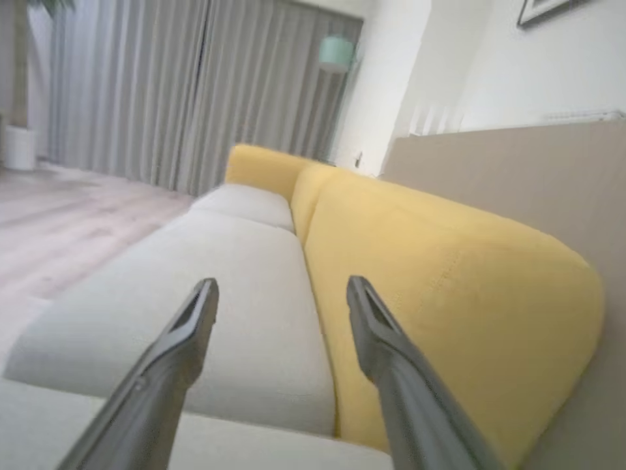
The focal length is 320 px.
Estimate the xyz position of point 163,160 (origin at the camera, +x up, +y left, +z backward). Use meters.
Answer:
(0.796, 1.602, -3.351)

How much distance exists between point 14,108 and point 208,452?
347.7cm

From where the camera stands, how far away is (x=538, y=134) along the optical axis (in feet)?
2.470

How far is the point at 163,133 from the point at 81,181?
0.959 meters

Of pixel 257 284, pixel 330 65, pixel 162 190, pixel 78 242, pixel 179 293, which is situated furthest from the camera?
pixel 162 190

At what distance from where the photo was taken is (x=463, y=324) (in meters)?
0.441

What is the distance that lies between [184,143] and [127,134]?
598 millimetres

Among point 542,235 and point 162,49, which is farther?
point 162,49

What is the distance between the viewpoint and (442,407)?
6.3cm

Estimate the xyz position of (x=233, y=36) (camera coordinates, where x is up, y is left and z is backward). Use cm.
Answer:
(192.0, 77.1, -316.6)

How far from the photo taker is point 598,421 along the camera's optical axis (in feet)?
1.514

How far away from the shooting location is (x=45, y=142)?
314.3 centimetres

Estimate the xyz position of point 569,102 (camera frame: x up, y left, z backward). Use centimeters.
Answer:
(39.3, -76.4, -104.6)

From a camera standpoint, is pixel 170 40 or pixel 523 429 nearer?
pixel 523 429

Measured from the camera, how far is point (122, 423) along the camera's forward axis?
2.17 inches

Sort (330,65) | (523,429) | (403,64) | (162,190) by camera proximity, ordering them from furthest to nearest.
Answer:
(162,190) > (330,65) > (403,64) > (523,429)

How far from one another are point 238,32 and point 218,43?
213 mm

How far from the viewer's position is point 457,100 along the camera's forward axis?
166.5cm

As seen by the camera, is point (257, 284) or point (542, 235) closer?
point (542, 235)

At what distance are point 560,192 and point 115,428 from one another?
79.0cm

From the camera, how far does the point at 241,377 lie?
0.493m

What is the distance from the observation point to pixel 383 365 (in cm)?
8.0

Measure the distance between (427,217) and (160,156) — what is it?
134.38 inches
